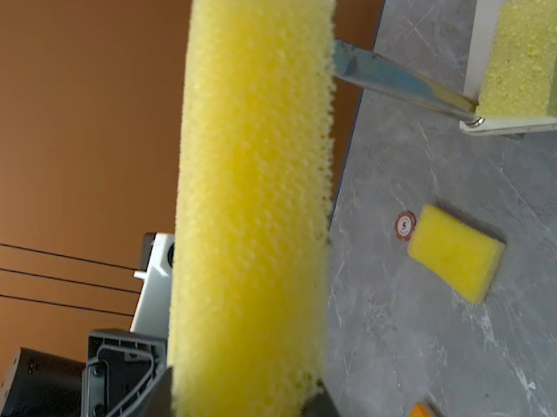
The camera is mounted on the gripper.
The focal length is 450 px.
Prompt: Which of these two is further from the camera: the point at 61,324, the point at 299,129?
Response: The point at 61,324

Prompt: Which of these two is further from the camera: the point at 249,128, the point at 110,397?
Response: The point at 110,397

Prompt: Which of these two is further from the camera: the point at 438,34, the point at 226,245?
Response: The point at 438,34

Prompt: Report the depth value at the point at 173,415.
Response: 8.3 centimeters

